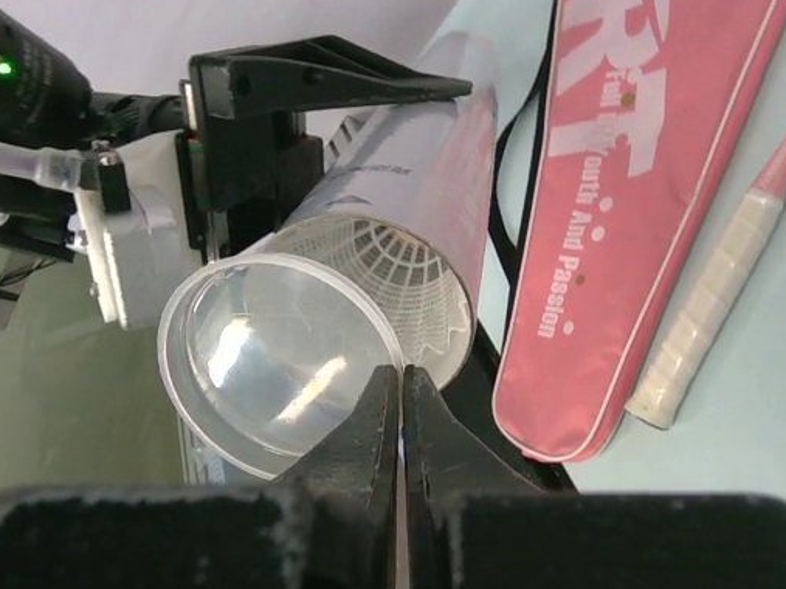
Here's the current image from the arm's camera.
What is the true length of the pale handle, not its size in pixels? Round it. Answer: 6 inches
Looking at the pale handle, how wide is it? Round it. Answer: 1 inch
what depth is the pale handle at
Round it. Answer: 16 inches
